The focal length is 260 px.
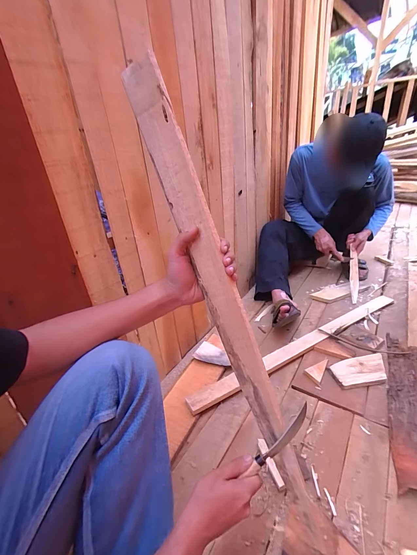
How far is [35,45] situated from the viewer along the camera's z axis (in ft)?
1.378

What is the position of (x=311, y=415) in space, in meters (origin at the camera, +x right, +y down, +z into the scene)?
(0.282, 0.376, 0.703)

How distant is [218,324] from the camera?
0.426 metres

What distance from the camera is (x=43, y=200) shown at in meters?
0.464

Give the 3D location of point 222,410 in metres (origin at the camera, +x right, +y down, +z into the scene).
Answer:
(0.041, 0.380, 0.736)

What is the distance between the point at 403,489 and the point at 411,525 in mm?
54

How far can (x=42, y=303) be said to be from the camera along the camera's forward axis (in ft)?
1.618

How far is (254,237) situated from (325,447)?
33.80 inches

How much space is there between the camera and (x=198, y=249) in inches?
15.84

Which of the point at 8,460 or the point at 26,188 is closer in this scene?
the point at 8,460

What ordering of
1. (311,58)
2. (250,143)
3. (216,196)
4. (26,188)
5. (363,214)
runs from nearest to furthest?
1. (26,188)
2. (216,196)
3. (250,143)
4. (363,214)
5. (311,58)

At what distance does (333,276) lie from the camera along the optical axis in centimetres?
136.9

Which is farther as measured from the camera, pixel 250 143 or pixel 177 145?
pixel 250 143

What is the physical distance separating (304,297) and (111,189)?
95.7cm

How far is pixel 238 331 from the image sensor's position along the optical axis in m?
0.411

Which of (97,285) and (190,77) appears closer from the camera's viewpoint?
(97,285)

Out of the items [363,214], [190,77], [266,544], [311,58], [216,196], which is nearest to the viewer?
[266,544]

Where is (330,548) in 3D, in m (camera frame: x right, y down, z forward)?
(0.222, 0.492, 0.468)

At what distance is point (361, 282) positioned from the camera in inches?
49.31

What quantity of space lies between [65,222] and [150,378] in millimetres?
353

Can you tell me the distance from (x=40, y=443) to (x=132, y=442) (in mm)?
118

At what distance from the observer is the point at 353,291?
115.0cm

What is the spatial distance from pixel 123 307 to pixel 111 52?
1.660 feet
